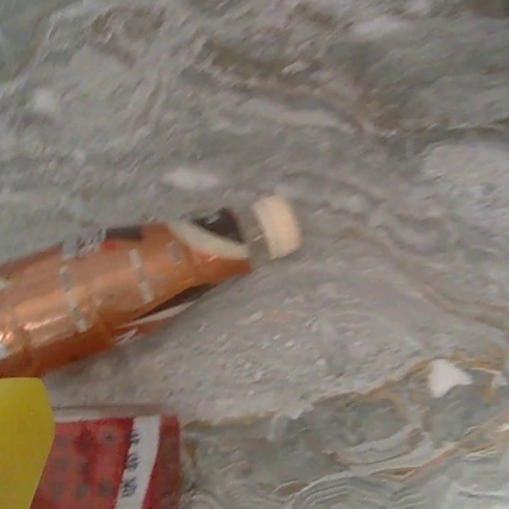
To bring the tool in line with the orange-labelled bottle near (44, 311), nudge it left.
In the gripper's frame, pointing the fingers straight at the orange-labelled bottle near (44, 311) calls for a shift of 12 centimeters left and 7 centimeters down.
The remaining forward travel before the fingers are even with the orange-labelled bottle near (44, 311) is 12 centimeters.
